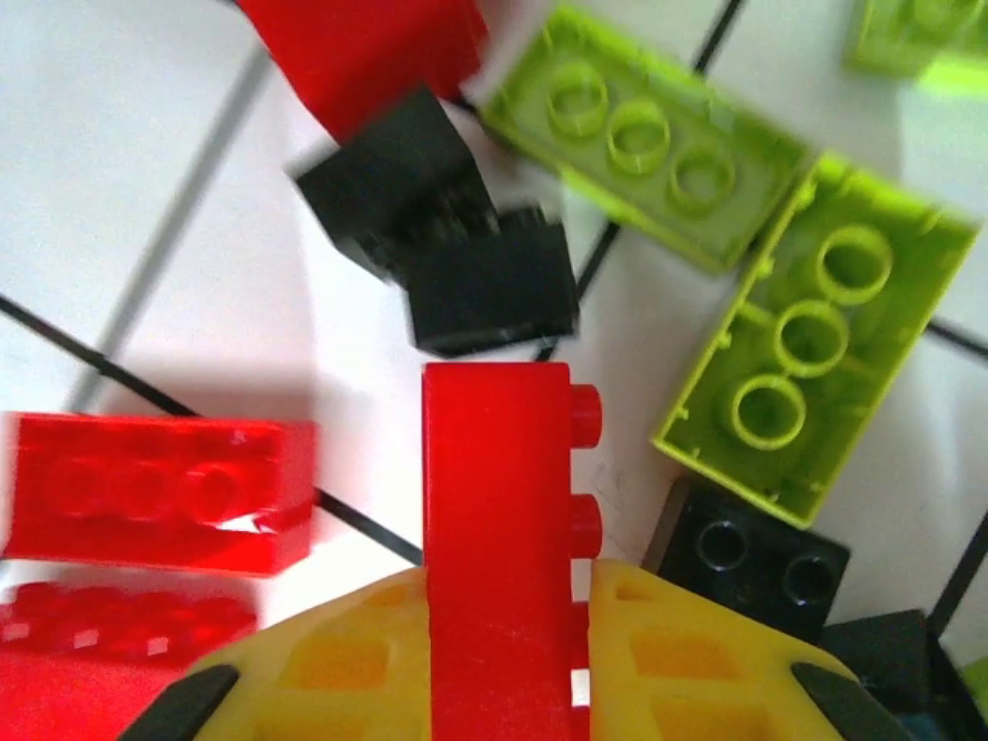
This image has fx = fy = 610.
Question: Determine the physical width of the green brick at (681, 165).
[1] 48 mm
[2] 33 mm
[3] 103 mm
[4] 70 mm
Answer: 2

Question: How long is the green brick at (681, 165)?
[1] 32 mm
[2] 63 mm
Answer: 2

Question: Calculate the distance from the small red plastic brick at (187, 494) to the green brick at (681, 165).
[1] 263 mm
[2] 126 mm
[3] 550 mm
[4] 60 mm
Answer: 2

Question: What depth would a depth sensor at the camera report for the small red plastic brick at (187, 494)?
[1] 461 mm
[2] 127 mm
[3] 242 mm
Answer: 2

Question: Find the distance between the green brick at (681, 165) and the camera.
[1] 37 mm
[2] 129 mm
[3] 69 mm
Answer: 2

